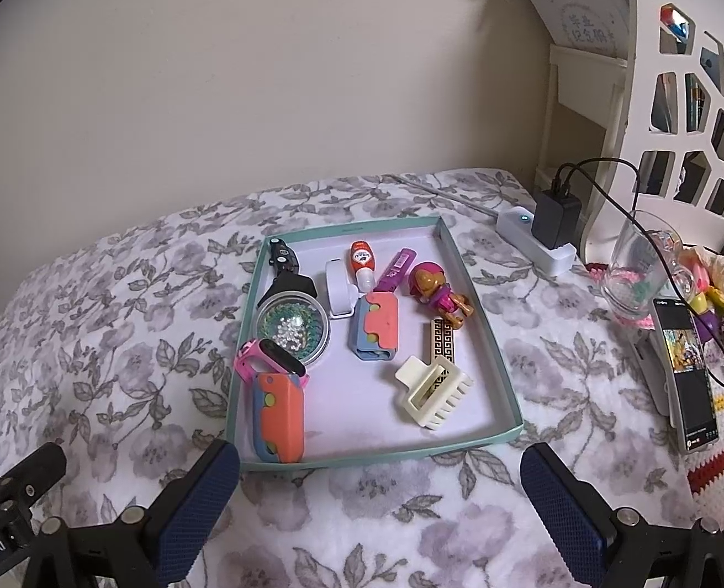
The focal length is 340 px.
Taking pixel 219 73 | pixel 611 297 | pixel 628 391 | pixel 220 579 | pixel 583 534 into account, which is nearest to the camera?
pixel 583 534

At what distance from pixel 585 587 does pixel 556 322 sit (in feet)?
0.867

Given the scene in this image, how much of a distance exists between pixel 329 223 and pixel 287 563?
425mm

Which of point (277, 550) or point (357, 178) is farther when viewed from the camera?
point (357, 178)

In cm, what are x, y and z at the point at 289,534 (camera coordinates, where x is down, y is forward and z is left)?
(17.5, 20.1, 5.6)

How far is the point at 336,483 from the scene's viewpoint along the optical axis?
0.230 meters

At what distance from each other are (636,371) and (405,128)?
0.531 meters

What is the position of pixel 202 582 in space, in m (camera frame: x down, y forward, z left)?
(0.214, 0.168, 0.129)

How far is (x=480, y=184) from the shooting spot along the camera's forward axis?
55.7 cm

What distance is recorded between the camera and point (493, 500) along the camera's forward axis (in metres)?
0.204

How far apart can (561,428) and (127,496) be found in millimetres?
404

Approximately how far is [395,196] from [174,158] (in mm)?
440

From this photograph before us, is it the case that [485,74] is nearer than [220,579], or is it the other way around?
[220,579]

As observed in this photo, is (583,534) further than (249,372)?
No

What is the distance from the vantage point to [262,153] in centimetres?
58.0

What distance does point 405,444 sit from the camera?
247 millimetres

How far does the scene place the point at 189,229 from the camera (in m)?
0.553

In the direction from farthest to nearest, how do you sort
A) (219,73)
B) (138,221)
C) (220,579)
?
(138,221) > (219,73) > (220,579)

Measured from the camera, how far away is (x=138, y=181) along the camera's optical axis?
577 mm

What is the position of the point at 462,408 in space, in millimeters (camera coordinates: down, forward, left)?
(94, 263, -84)

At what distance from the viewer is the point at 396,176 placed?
580 mm

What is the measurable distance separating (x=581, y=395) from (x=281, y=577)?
0.298 meters

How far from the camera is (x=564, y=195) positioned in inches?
12.96
